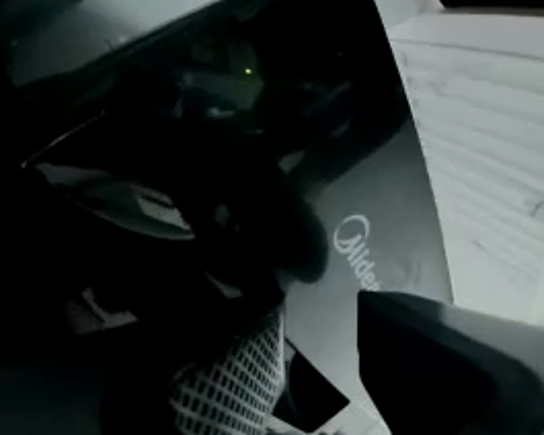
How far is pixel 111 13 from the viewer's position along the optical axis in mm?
1089

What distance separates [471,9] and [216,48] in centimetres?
211.5

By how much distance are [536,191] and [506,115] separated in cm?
72.2

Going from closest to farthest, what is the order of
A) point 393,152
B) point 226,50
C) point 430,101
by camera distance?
point 226,50, point 393,152, point 430,101

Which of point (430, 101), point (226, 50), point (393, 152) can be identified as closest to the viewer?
point (226, 50)

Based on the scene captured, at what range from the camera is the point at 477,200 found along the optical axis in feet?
8.994

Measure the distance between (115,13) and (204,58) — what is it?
1443mm

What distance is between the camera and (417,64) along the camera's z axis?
2294 mm

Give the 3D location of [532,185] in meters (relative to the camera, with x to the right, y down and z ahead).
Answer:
(2.077, -0.163, 1.958)

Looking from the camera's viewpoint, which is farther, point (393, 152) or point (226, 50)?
point (393, 152)

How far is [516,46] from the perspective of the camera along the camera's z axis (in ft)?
3.857

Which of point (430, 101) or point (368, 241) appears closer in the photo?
point (368, 241)

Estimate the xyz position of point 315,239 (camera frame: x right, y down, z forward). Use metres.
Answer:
(0.016, 0.008, 0.116)

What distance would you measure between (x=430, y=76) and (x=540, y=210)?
1457mm

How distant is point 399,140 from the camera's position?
110 mm

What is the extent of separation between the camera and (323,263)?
0.121 meters

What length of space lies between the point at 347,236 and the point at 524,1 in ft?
6.488

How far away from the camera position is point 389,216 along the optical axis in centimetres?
12.0

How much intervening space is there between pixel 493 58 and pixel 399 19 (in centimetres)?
65.0

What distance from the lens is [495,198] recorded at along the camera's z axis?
8.100ft

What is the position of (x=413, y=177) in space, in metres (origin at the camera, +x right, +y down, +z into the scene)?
(0.057, -0.015, 0.117)

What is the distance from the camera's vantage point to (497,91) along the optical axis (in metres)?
1.731
